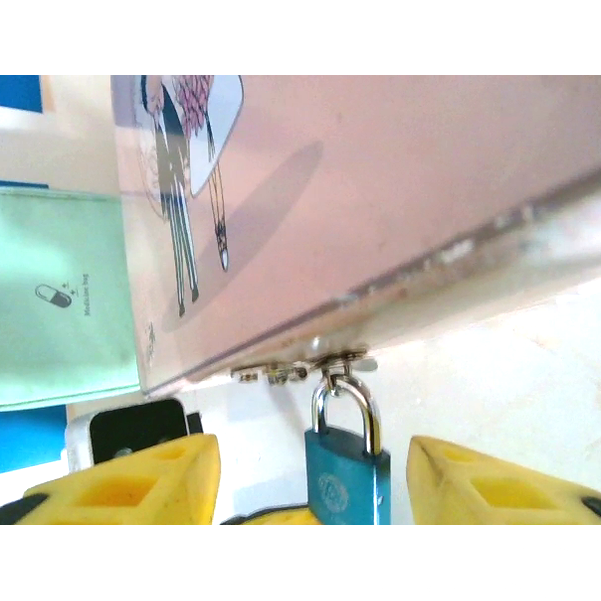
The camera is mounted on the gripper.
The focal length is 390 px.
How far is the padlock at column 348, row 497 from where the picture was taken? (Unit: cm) 10.4cm
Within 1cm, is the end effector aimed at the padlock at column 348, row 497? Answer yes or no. no
